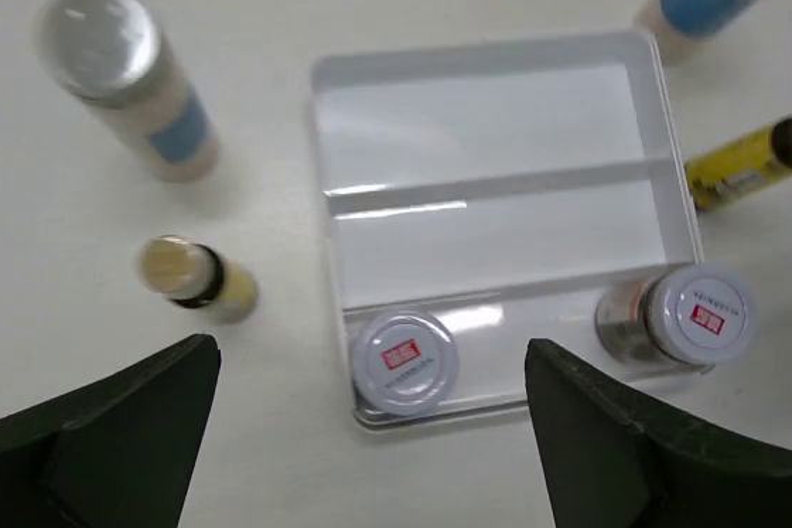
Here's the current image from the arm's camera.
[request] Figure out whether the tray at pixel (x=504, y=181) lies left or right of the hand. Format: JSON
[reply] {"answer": "right"}
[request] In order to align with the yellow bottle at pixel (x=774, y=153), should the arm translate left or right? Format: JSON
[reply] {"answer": "right"}
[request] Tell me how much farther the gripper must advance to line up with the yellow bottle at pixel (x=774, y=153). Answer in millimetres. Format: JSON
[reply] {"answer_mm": 212}
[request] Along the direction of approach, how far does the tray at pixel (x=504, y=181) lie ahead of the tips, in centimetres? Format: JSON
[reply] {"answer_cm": 25.7}
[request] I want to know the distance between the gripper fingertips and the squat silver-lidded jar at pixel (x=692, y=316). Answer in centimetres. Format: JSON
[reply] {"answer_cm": 26.4}
